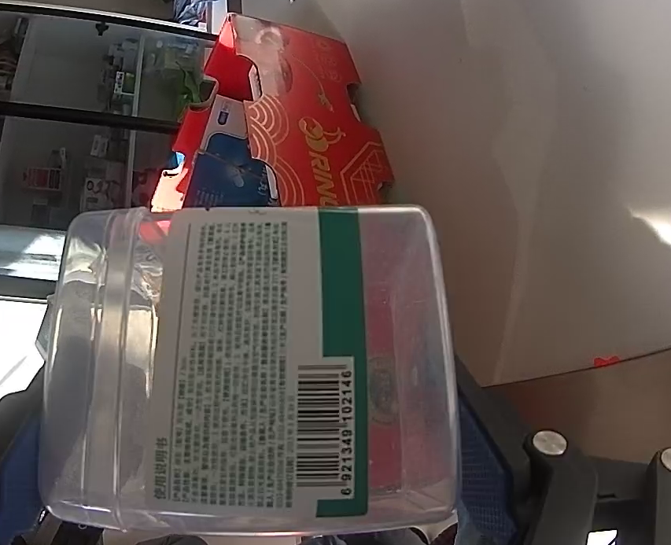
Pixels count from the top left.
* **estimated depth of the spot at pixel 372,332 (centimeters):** 8.9
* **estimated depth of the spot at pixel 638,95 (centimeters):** 14.7
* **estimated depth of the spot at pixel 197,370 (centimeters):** 8.3
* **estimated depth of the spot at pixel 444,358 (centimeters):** 9.1
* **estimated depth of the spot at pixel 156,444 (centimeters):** 7.8
